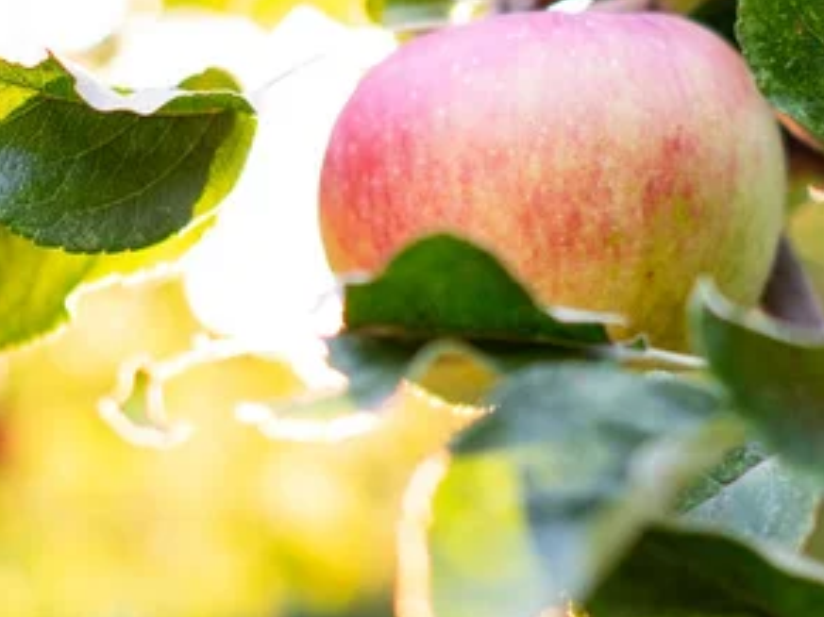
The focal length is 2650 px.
Input: What's the camera depth reading for the cluster of leaves at (52, 210)?
Output: 445 millimetres.
Input: How long is the apple at (564, 159), as best you can tell?
Output: 78 millimetres.
